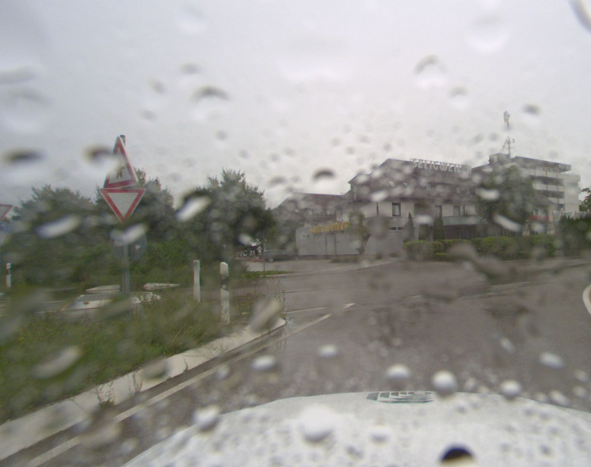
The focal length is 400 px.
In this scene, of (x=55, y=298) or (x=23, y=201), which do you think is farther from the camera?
(x=23, y=201)

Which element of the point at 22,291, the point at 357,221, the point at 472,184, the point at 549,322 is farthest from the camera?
the point at 472,184

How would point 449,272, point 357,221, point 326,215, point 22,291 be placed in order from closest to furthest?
1. point 449,272
2. point 22,291
3. point 357,221
4. point 326,215

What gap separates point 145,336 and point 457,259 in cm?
2467

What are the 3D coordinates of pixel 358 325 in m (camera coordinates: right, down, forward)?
(1.18, 1.66, 7.17)

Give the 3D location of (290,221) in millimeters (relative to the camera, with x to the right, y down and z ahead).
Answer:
(-94, -2019, 72755)

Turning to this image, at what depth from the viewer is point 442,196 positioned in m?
46.2

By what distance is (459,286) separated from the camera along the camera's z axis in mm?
11566

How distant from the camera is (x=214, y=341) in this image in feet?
20.4

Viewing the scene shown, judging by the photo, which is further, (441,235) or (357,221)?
(441,235)

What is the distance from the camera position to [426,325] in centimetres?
673

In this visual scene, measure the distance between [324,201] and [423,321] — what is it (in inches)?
2890

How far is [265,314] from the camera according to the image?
748 centimetres

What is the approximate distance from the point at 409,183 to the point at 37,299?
3594 centimetres

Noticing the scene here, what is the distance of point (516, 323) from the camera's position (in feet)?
20.1

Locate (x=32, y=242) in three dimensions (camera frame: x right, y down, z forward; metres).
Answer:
(-14.81, 0.54, 27.97)

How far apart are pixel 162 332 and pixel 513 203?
1170 inches

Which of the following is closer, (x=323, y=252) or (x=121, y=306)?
(x=121, y=306)

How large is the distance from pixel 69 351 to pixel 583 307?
26.9ft

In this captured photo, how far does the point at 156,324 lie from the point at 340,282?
972 centimetres

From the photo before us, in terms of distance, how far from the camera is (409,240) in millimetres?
34856

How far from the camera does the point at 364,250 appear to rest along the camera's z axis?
32711mm

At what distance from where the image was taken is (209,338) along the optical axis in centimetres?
683
